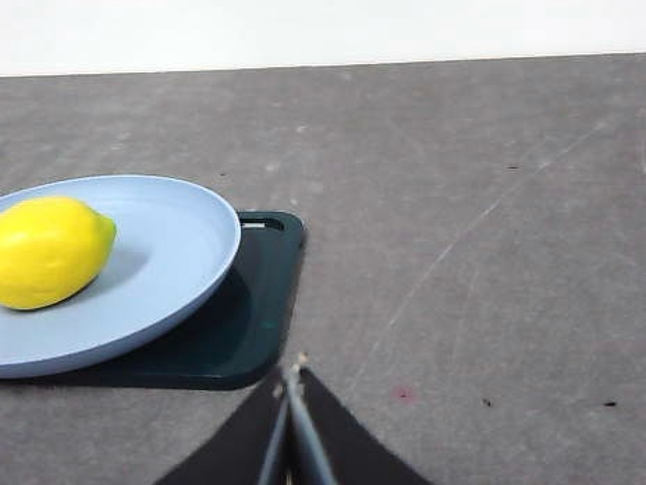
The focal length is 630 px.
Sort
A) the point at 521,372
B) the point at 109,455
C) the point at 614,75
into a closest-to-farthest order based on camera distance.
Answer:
the point at 109,455
the point at 521,372
the point at 614,75

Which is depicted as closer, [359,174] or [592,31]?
[359,174]

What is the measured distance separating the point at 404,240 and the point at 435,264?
32 millimetres

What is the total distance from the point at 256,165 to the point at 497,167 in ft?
0.621

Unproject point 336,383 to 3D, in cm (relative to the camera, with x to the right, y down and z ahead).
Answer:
(0.6, 6.8, 29.8)

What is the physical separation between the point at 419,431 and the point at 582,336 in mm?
105

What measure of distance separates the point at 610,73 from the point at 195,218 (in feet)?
1.579

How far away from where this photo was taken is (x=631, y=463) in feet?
0.837

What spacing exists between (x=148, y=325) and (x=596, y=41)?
62.8cm

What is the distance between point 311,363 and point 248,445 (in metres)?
0.221

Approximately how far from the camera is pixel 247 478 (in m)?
0.084

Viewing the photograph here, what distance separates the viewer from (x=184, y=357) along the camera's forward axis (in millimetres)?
309

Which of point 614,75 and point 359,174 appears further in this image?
point 614,75

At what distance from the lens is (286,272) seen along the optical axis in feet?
1.212

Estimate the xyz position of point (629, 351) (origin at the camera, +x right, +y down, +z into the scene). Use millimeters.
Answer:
(147, 53, 310)

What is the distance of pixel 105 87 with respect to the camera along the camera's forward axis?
716 millimetres

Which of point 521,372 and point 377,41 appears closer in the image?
point 521,372

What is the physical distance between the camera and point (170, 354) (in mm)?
312

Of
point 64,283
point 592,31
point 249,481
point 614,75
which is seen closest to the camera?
point 249,481

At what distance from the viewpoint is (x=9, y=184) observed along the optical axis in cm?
50.5

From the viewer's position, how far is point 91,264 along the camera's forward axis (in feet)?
1.103

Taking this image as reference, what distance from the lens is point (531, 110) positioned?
23.04 inches

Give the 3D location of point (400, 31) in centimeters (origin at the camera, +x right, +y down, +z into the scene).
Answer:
(8.6, -23.8, 72.2)
